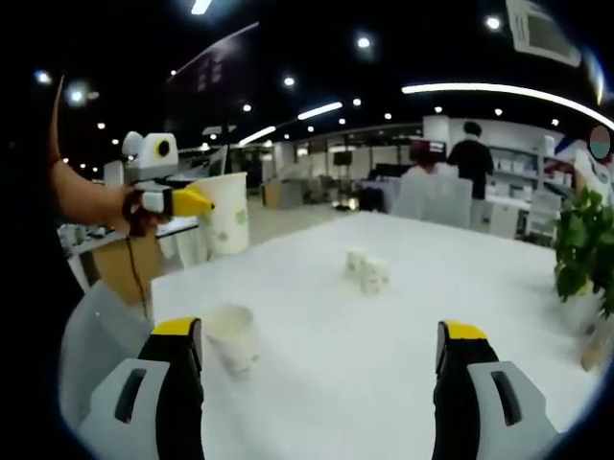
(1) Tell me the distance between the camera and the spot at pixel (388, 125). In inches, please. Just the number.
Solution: 197.0
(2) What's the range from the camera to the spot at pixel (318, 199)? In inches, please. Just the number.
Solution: 243.9
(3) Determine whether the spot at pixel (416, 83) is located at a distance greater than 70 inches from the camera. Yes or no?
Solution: Yes.
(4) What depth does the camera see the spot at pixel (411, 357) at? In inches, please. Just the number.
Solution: 10.0
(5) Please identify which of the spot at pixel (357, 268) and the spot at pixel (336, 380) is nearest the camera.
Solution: spot at pixel (336, 380)
